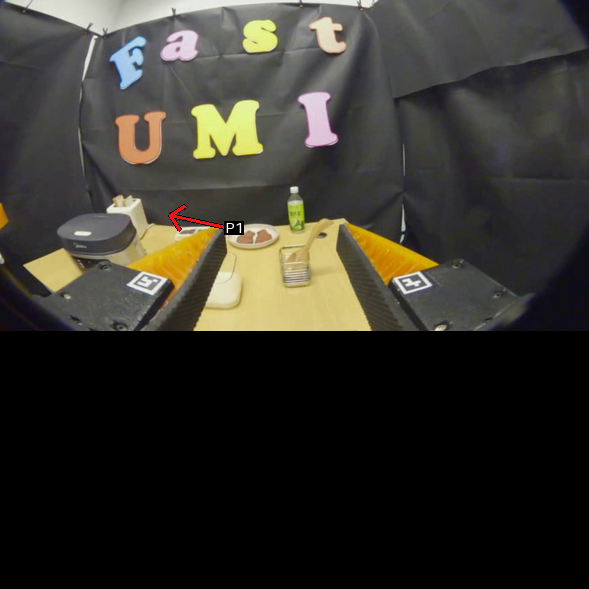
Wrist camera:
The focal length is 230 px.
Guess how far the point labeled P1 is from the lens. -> about 0.995m
